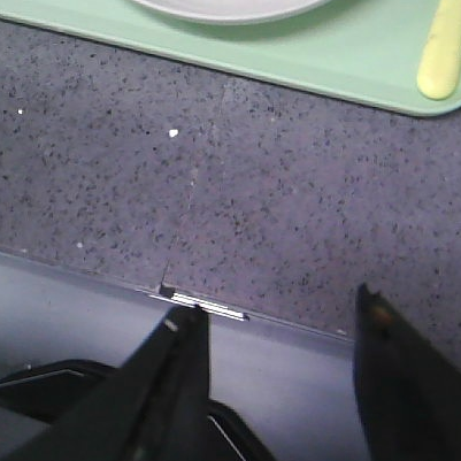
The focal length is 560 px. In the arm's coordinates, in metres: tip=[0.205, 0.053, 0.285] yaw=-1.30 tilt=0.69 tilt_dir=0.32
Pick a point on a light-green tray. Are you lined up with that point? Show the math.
Light-green tray: at (352, 50)
Going straight down, the gripper lands at: (295, 366)
Error right in the picture ≈ 0.038 m
Error up in the picture ≈ 0.172 m
Picture right, in the arm's axes = (cos(yaw), sin(yaw)) = (cos(-1.30), sin(-1.30)) = (0.267, -0.964)
Picture up, in the arm's axes = (-sin(yaw), cos(yaw)) = (0.964, 0.267)
Move = error right * picture right + error up * picture up = 0.038 * (0.267, -0.964) + 0.172 * (0.964, 0.267) = (0.176, 0.009) m
Goal = tip + move = (0.205, 0.053) + (0.176, 0.009) = (0.381, 0.062) m
Length of the move = sqrt(0.176^2 + 0.009^2) = 0.176 m
Lined up (within 0.02 m)? 0.176 >= 0.02, so no
